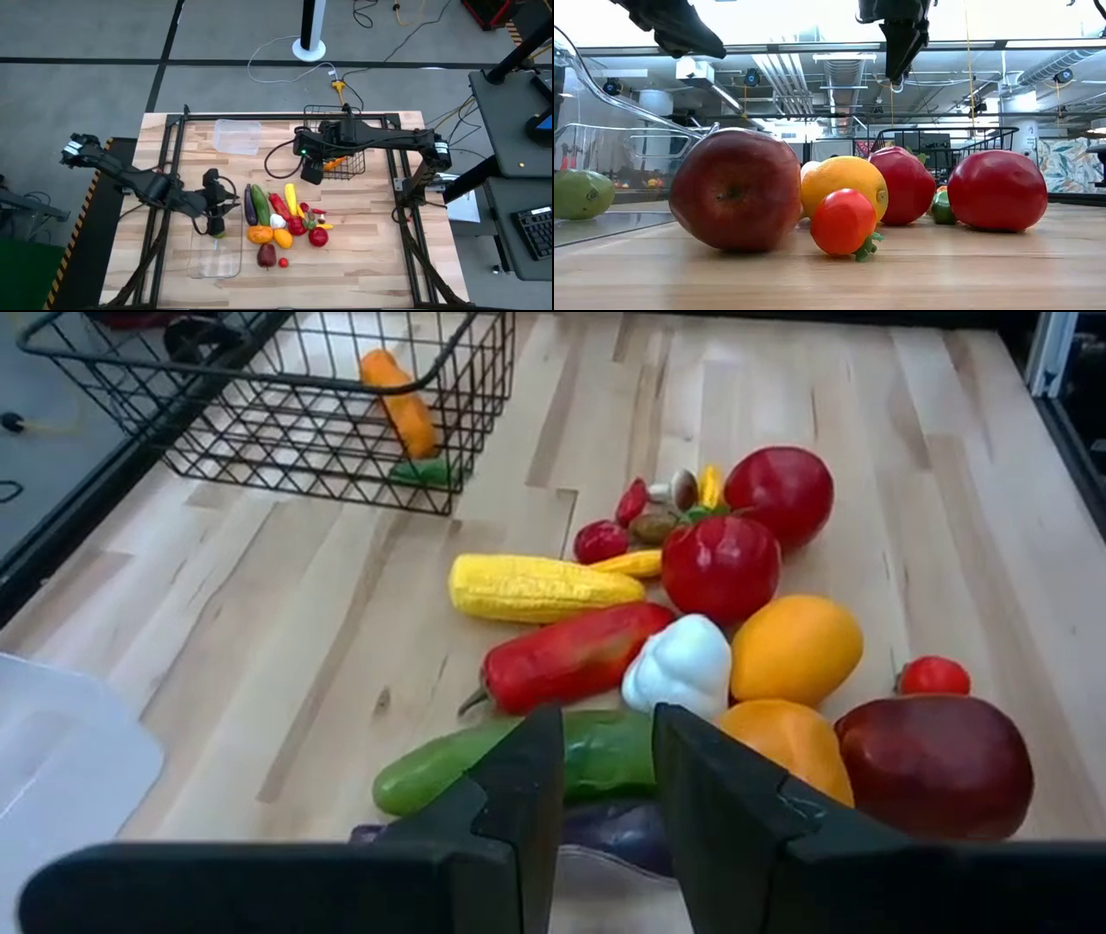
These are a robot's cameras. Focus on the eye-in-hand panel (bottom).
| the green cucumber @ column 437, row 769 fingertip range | 18.1 cm |
